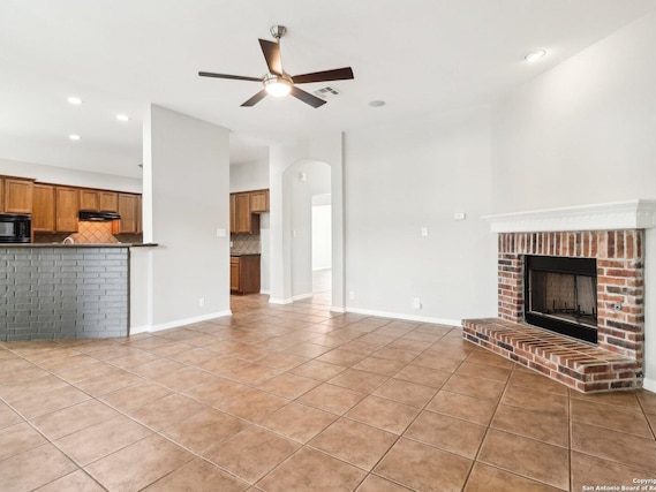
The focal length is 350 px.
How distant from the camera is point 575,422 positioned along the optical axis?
2.31 m

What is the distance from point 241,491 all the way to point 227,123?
477cm

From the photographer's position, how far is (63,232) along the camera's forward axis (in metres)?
7.03

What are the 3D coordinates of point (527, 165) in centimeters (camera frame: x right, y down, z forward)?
(224, -91, 401)

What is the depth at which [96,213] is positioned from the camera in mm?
7267

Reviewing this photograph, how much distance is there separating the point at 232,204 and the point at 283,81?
5452mm

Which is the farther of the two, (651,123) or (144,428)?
(651,123)

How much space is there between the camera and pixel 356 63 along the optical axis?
11.4 ft

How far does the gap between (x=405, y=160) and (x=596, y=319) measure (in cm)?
300

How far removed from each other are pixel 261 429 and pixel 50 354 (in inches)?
114

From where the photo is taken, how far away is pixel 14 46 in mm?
2991

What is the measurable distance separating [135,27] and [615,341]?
15.6 feet

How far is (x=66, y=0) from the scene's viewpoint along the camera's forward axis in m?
2.43

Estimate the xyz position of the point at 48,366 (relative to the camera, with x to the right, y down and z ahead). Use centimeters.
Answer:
(-268, 116, 319)

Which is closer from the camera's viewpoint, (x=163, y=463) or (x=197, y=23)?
(x=163, y=463)

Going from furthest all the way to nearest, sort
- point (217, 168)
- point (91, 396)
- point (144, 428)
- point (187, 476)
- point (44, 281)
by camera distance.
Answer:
point (217, 168), point (44, 281), point (91, 396), point (144, 428), point (187, 476)

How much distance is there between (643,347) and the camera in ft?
9.39

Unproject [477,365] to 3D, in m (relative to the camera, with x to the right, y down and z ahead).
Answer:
(1.40, 1.13, 3.31)

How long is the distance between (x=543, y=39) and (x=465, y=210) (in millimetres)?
2074

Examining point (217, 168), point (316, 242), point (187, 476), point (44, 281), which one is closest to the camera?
point (187, 476)

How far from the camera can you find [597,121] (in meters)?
3.23

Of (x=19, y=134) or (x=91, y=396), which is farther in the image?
(x=19, y=134)

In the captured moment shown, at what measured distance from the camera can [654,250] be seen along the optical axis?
112 inches
